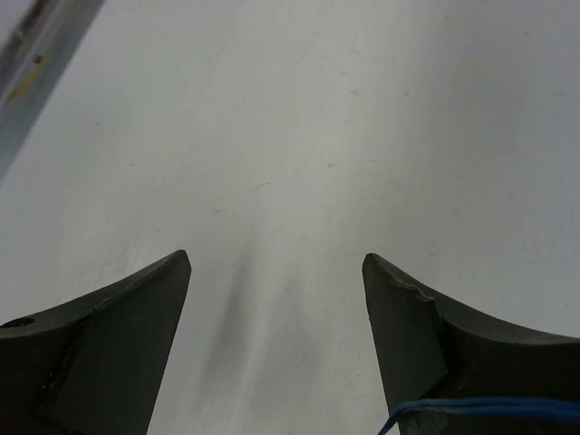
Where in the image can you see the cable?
(471, 408)

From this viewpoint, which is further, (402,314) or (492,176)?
(492,176)

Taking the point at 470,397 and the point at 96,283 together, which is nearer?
the point at 470,397

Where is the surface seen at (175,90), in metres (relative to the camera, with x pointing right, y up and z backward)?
(-0.084, 0.097, -0.259)

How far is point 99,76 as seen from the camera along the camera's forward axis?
0.252 meters

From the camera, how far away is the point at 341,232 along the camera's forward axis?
0.253m

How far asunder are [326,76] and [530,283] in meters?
0.225

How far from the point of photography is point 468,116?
0.295 meters

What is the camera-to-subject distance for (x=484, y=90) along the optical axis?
0.305 m

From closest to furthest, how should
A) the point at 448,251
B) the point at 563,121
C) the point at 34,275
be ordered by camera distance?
the point at 34,275 → the point at 448,251 → the point at 563,121

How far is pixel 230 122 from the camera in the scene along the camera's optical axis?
25.9 cm

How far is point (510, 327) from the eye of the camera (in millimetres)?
75

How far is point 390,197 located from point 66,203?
223mm

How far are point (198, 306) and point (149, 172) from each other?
0.317ft

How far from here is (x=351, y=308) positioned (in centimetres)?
24.2

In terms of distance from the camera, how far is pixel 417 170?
0.902 ft

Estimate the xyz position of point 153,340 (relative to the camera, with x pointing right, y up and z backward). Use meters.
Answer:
(-0.043, -0.037, -0.110)

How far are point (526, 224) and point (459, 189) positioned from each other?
0.202 ft
